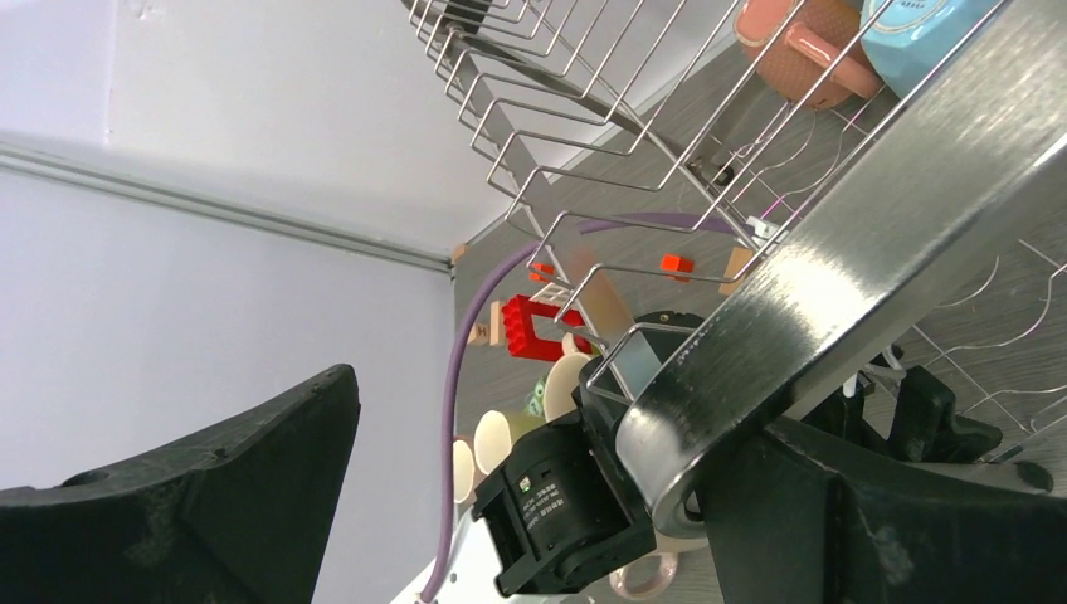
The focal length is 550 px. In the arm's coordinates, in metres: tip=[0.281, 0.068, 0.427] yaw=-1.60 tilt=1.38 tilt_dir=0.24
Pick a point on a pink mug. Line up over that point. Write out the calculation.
Pink mug: pixel (758, 25)
Going straight down, the gripper lands at: (994, 460)
Offset right in the picture ≈ -0.021 m
Offset up in the picture ≈ 0.316 m
Picture right, in the arm's axes = (cos(yaw), sin(yaw)) = (cos(-1.60), sin(-1.60)) = (-0.029, -1.000)
Picture up, in the arm's axes = (-sin(yaw), cos(yaw)) = (1.000, -0.029)
Move = offset right · picture right + offset up · picture up = -0.021 · (-0.029, -1.000) + 0.316 · (1.000, -0.029) = (0.317, 0.012) m
Goal = tip + move = (0.281, 0.068) + (0.317, 0.012) = (0.598, 0.080) m
Length of the move = √(0.317² + 0.012²) = 0.317 m
Already lined up (within 0.02 m)? 0.317 ≥ 0.02, so no
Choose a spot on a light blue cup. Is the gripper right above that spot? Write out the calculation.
Light blue cup: pixel (912, 44)
Going straight down, the gripper lands at: (994, 460)
Offset right in the picture ≈ 0.061 m (measured in the arm's xy plane; from this camera angle, the point appears left of the landing spot)
Offset up in the picture ≈ 0.234 m
Picture right, in the arm's axes = (cos(yaw), sin(yaw)) = (cos(-1.60), sin(-1.60)) = (-0.029, -1.000)
Picture up, in the arm's axes = (-sin(yaw), cos(yaw)) = (1.000, -0.029)
Move = offset right · picture right + offset up · picture up = 0.061 · (-0.029, -1.000) + 0.234 · (1.000, -0.029) = (0.232, -0.068) m
Goal = tip + move = (0.281, 0.068) + (0.232, -0.068) = (0.513, 0.000) m
Length of the move = √(0.232² + (-0.068)²) = 0.242 m
Lined up (within 0.02 m)? 0.242 ≥ 0.02, so no
